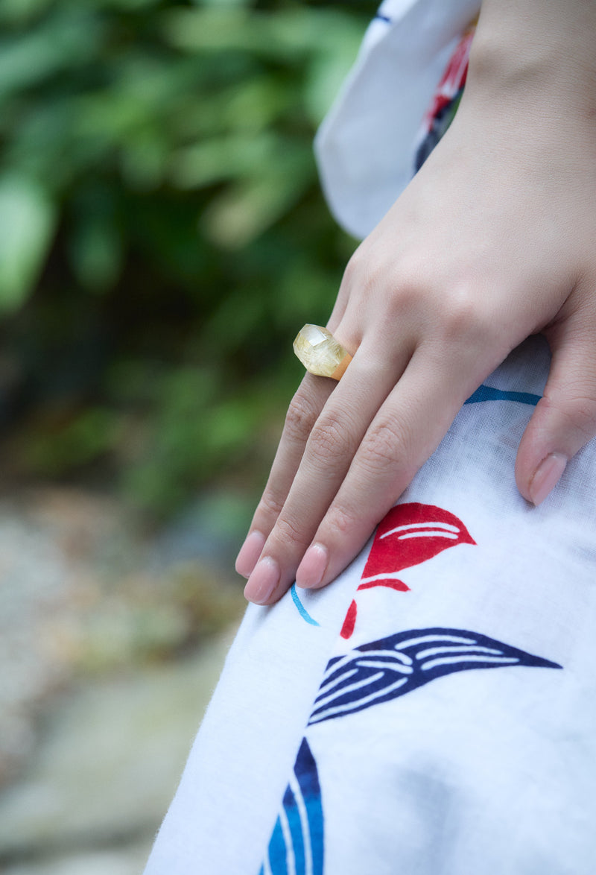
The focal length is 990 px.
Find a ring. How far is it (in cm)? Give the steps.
Pixel: (321, 352)
Endpoints: (299, 332), (343, 372)
Span in the image = sqrt((343 - 299)^2 + (372 - 332)^2) = 59 px
True span ≈ 1.7 cm
Depth = focal length * true span / span in the image = 990 * 1.7 / 59 = 28.5 cm
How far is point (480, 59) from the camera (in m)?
0.284
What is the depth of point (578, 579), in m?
0.252
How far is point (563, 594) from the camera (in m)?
0.249
